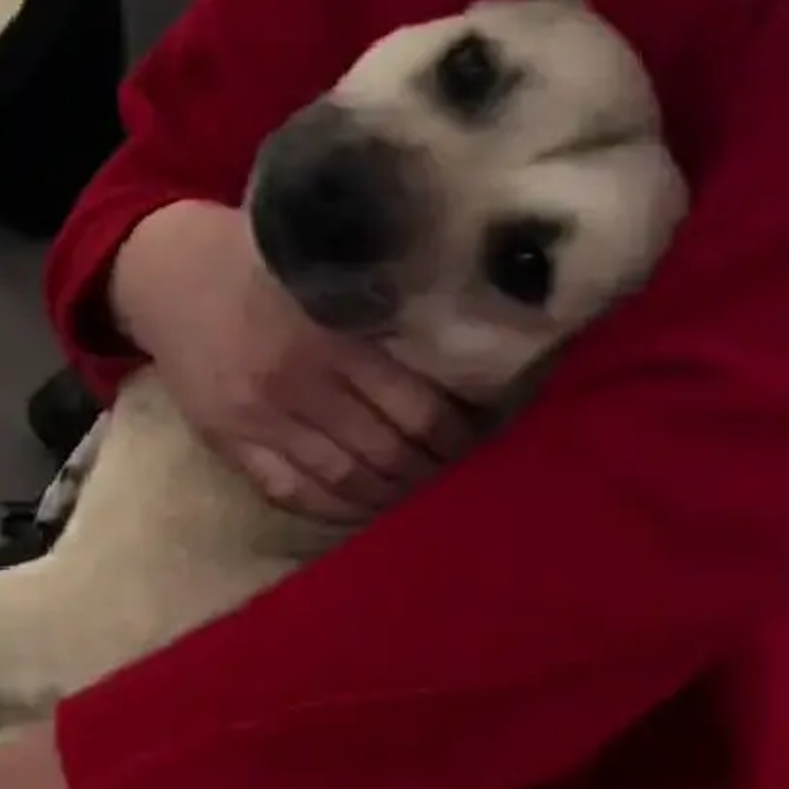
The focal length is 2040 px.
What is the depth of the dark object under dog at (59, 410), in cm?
223.6
